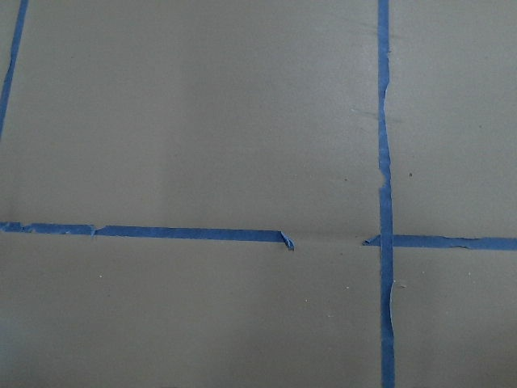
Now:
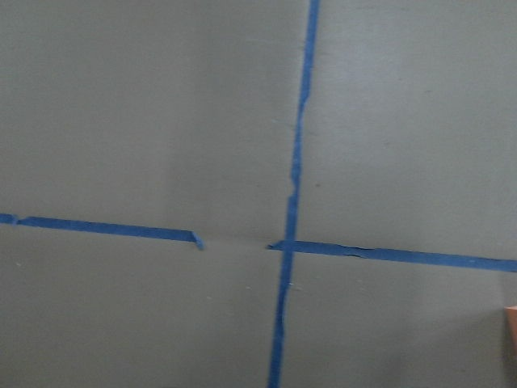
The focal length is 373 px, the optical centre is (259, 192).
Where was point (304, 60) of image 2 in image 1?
[380, 45]
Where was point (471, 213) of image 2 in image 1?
out of view
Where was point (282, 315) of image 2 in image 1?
[388, 315]
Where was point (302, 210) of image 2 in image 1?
[397, 202]
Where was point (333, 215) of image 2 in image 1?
[431, 204]
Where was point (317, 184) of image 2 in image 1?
[410, 173]
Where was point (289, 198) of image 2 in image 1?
[381, 190]
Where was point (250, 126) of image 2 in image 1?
[330, 118]
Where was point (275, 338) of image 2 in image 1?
[383, 339]
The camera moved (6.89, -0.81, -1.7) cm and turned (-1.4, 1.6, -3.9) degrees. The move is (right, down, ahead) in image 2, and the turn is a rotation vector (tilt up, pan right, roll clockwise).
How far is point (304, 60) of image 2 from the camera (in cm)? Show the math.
In image 1: (380, 45)
Lens distortion: small
Without the rotation = (380, 45) rotated by (1.4, -1.6, 3.9) degrees = (380, 44)
Shift in x = 380 - 304 = 76 px
Pixels from centre = 380 - 259 = 121 px
Depth = (focal length * move right - pixels from centre * move ahead) / shift = (373 * 6.89 - 121 * (-1.7)) / 76 = (2569.97 - (-205.7)) / 76 = 2775.67 / 76 = 36.5 cm
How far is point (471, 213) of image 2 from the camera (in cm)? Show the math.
In image 1: out of view, so can't triangulate
Depth: about 32.4 cm
